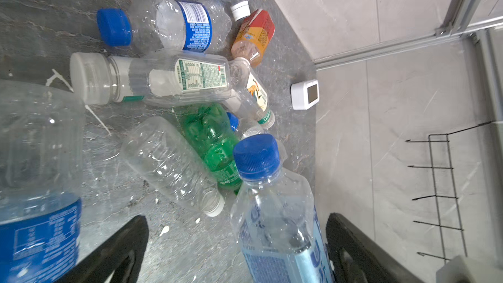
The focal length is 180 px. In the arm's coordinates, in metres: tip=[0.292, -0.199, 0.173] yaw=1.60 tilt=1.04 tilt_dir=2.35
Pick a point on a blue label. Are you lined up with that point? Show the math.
Blue label: at (199, 28)
Going straight down, the gripper lands at: (116, 191)
Error right in the picture ≈ 0.048 m
Error up in the picture ≈ 0.172 m
Picture right, in the arm's axes = (cos(yaw), sin(yaw)) = (cos(1.60), sin(1.60)) = (-0.029, 1.000)
Picture up, in the arm's axes = (-sin(yaw), cos(yaw)) = (-1.000, -0.029)
Move = error right · picture right + error up · picture up = 0.048 · (-0.029, 1.000) + 0.172 · (-1.000, -0.029) = (-0.173, 0.043) m
New position = tip + move = (0.292, -0.199) + (-0.173, 0.043) = (0.119, -0.156) m
Distance to move = √((-0.173)² + 0.043²) = 0.178 m
Lined up (within 0.02 m)? 0.178 ≥ 0.02, so no
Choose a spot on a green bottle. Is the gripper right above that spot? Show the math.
Green bottle: at (206, 127)
Going straight down, the gripper lands at: (116, 191)
Error right in the picture ≈ 0.074 m
Error up in the picture ≈ 0.066 m
Picture right, in the arm's axes = (cos(yaw), sin(yaw)) = (cos(1.60), sin(1.60)) = (-0.029, 1.000)
Picture up, in the arm's axes = (-sin(yaw), cos(yaw)) = (-1.000, -0.029)
Move = error right · picture right + error up · picture up = 0.074 · (-0.029, 1.000) + 0.066 · (-1.000, -0.029) = (-0.068, 0.072) m
New position = tip + move = (0.292, -0.199) + (-0.068, 0.072) = (0.224, -0.127) m
Distance to move = √((-0.068)² + 0.072²) = 0.099 m
Lined up (within 0.02 m)? 0.099 ≥ 0.02, so no
